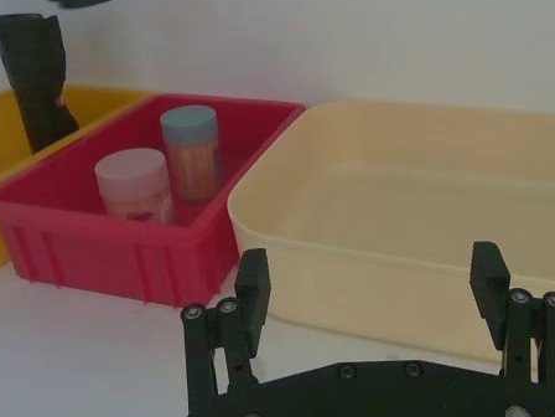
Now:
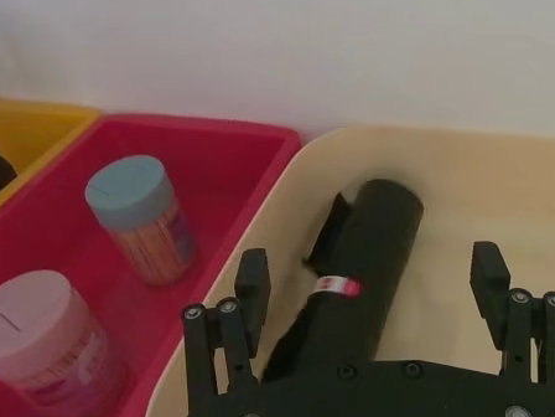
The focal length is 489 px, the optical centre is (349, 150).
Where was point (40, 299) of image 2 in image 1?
[141, 164]
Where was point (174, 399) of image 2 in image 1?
[240, 208]
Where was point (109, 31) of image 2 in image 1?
[169, 31]
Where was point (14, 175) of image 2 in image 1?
[77, 128]
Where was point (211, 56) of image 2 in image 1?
[244, 51]
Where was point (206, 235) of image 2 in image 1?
[230, 176]
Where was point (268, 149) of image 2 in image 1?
[279, 114]
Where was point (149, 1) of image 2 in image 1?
[206, 9]
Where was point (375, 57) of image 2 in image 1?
[363, 49]
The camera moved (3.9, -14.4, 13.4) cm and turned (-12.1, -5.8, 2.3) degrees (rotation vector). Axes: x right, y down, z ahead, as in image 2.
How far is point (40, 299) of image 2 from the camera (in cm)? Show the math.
In image 1: (141, 164)
Lens distortion: small
Without the rotation = (141, 164) rotated by (12.1, 5.8, -2.3) degrees = (193, 68)
Shift in y = 68 - 299 = -231 px
Pixels from centre = 68 - 150 = -82 px
Depth = (focal length * move down - pixels from centre * move ahead) / shift = (489 * (-14.4) - (-82) * 13.4) / (-231) = (-7041.6 - (-1098.8)) / (-231) = -5942.8 / (-231) = 25.7 cm
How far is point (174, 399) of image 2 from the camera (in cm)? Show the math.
In image 1: (240, 208)
Lens distortion: small
Without the rotation = (240, 208) rotated by (12.1, 5.8, -2.3) degrees = (292, 107)
Shift in y = 107 - 399 = -292 px
Pixels from centre = 107 - 150 = -43 px
Depth = (focal length * move down - pixels from centre * move ahead) / shift = (489 * (-14.4) - (-43) * 13.4) / (-292) = (-7041.6 - (-576.2)) / (-292) = -6465.4 / (-292) = 22.1 cm
